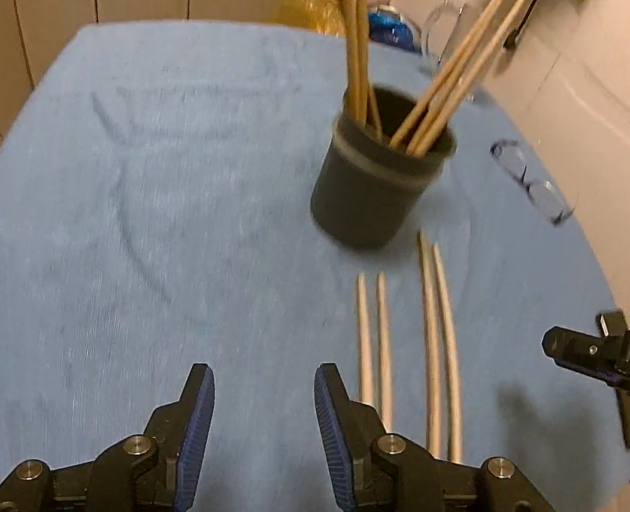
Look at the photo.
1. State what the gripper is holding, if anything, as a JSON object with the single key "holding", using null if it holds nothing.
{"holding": null}
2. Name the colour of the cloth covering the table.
Blue
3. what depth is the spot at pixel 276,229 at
approximately 0.267 m
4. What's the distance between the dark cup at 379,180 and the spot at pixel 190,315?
approximately 0.140 m
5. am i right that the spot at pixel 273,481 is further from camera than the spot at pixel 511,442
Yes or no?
no
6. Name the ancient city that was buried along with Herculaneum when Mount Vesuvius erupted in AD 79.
Pompeii
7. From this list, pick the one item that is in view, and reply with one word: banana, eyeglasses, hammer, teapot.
Eyeglasses
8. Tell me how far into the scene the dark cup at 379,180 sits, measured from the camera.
approximately 0.219 m
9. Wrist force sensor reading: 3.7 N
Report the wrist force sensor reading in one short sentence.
The wrist force sensor reads 3.7 N.
